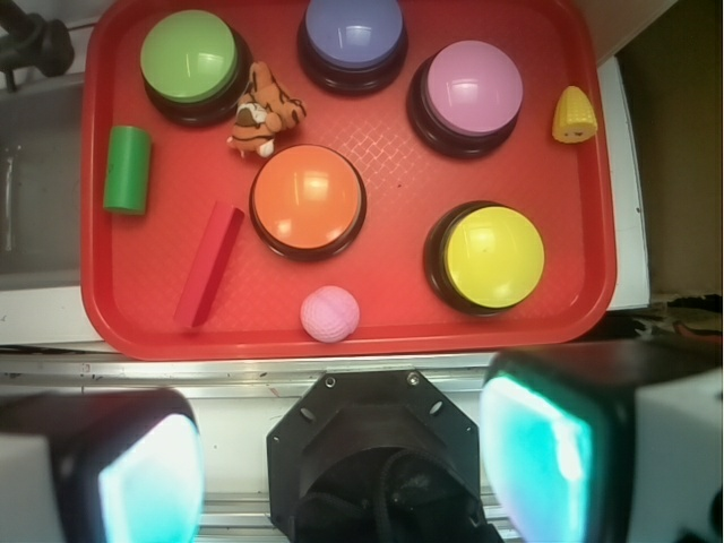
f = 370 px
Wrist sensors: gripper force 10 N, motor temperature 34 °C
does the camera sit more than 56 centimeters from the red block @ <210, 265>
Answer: No.
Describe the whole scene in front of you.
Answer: I'm looking down at a red tray holding five round push buttons in different colours, along with several small objects such as a pink ball, a toy tiger and a green cylinder. My gripper's two fingers, with glowing bluish-green pads, are at the bottom of the view. Part of a grey sink-like basin can be seen on the left.
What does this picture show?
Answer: It shows a red tray with colourful round buttons and a few small toys and blocks, seen from above a gripper.
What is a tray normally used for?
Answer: It is used for holding and carrying things.
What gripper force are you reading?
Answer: 10 N
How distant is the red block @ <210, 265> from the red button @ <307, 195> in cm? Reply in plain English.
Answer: ~8.5 centimeters
